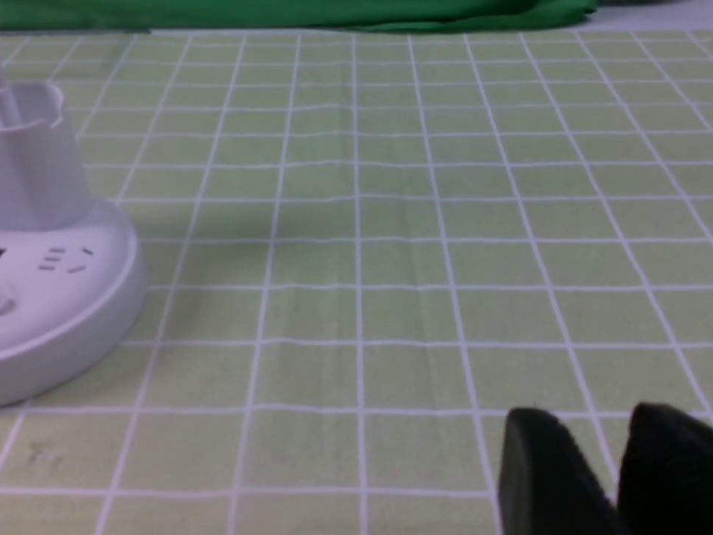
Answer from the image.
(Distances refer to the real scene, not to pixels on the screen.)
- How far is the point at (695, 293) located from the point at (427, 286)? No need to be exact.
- 137 mm
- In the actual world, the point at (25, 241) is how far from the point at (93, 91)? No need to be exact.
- 237 mm
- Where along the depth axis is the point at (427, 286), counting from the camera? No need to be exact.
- 354 mm
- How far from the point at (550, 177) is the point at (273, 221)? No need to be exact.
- 179 mm
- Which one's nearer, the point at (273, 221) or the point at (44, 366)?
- the point at (44, 366)
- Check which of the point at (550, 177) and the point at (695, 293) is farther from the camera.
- the point at (550, 177)
